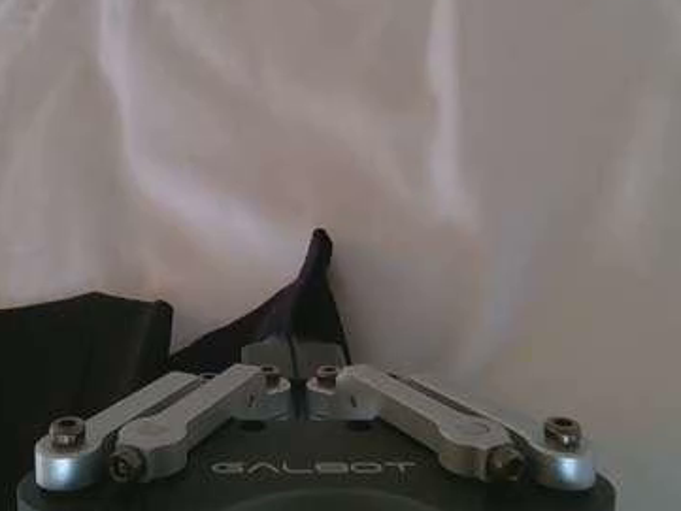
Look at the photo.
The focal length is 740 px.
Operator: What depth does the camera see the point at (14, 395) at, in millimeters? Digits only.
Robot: 301
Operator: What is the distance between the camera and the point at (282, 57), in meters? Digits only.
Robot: 0.346
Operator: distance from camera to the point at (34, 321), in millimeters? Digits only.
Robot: 322
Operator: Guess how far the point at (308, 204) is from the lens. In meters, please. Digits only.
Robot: 0.292
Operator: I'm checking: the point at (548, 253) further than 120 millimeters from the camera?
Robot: Yes.
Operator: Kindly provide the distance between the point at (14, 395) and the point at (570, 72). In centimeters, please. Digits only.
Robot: 25.1
